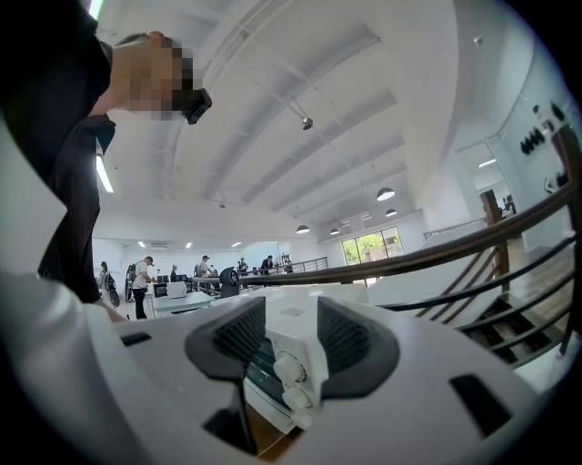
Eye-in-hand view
- I'd like the distance from the camera to the spot at pixel [340, 143]. Reply in plain English.
- The spot at pixel [340, 143] has a depth from the camera of 3.1 meters.
- Looking at this photo, would you say the spot at pixel [306, 142] is nearer to the camera than the spot at pixel [225, 288]?
- Nope.
- I need to know if the spot at pixel [333, 103] is closer than 4 meters to the camera.
- Yep.
- camera to the spot at pixel [222, 143] distance pls
Reply in plain English.
- The camera sees the spot at pixel [222, 143] at a depth of 2.5 meters.
- Please report the distance between the lens and the spot at pixel [230, 276]. Reply in plain English.
- The camera's distance to the spot at pixel [230, 276] comes out to 1.1 meters.
- Give me the depth of the spot at pixel [391, 147]. Reply in plain English.
- In this image, the depth of the spot at pixel [391, 147] is roughly 3.1 meters.
- How far is the spot at pixel [225, 288] away from the spot at pixel [306, 142]? Reply in plain English.
- The distance separating the spot at pixel [225, 288] and the spot at pixel [306, 142] is roughly 3.4 meters.
